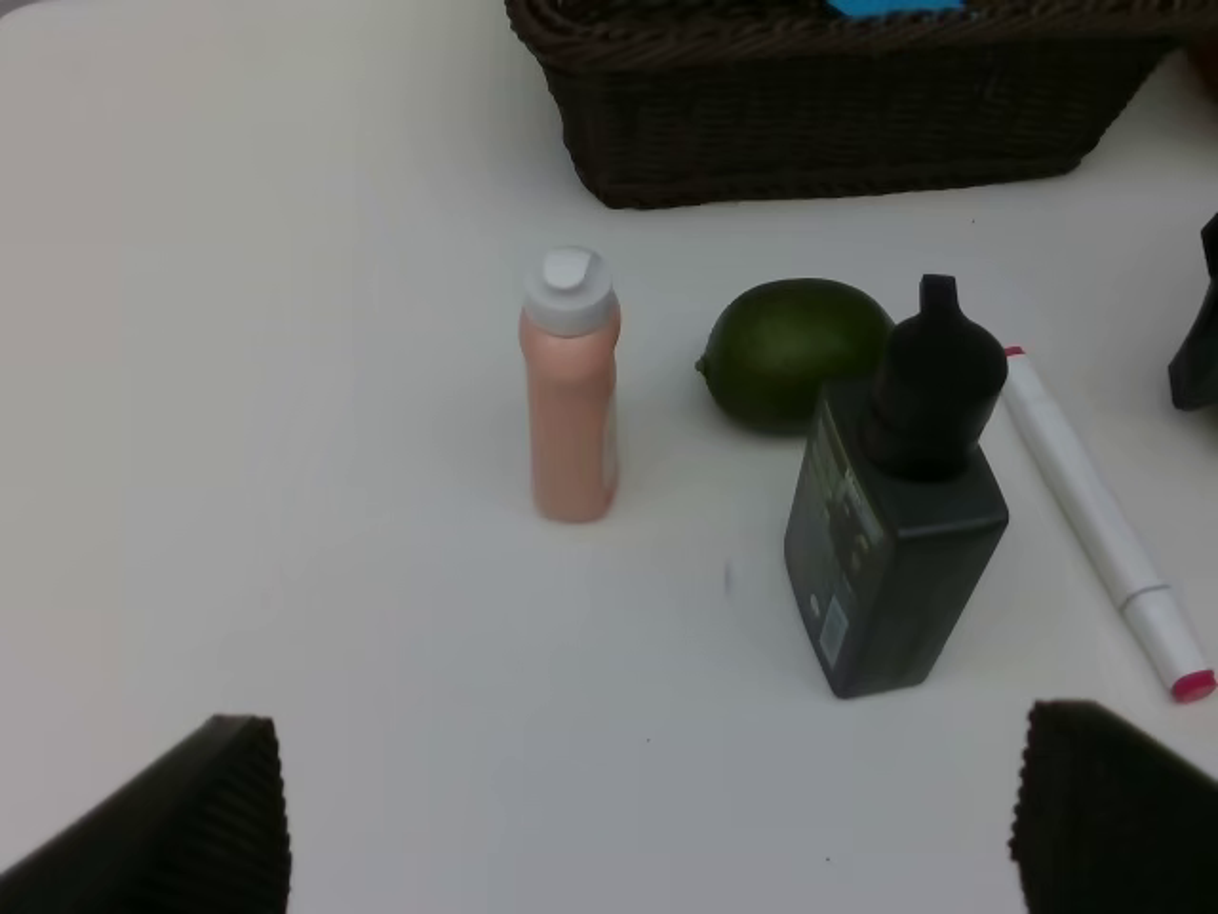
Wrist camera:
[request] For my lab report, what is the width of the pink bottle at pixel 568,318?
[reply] 2.8 centimeters
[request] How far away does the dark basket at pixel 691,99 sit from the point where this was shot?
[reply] 48.1 centimeters
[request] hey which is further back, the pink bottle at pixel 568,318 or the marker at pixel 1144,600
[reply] the marker
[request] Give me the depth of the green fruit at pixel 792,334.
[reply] 43.1 centimeters
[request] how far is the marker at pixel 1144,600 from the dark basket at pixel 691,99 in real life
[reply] 26.0 centimeters
